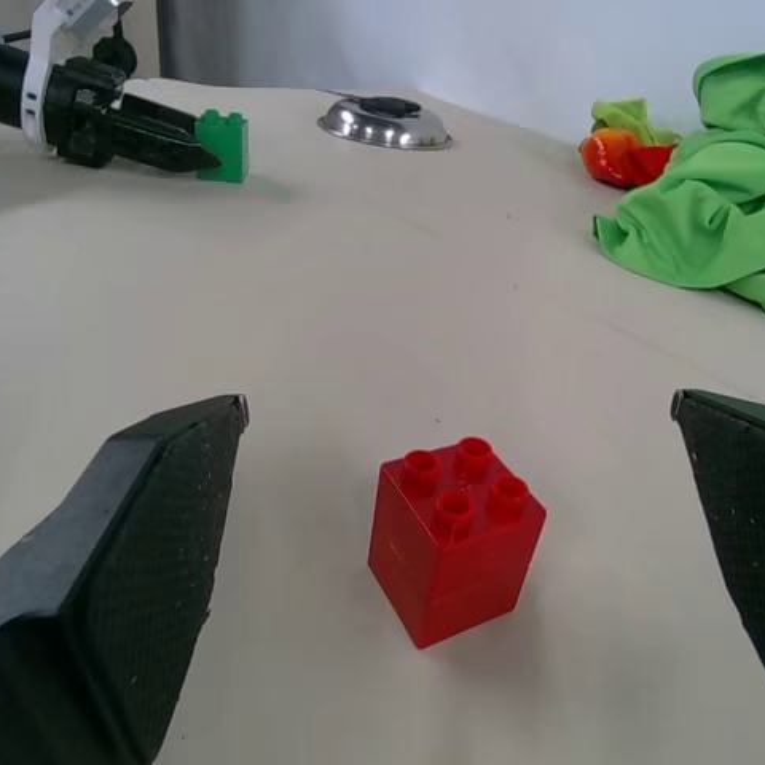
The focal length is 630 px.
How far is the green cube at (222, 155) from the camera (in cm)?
41.0
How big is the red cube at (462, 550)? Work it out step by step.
Real size ≈ 4.9 cm
Endpoints: (420, 451), (491, 617)
Size in pixels = √((491 - 420)² + (617 - 451)²) = 181 px
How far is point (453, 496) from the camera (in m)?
0.149
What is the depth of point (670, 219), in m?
0.412
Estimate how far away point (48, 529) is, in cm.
6.2
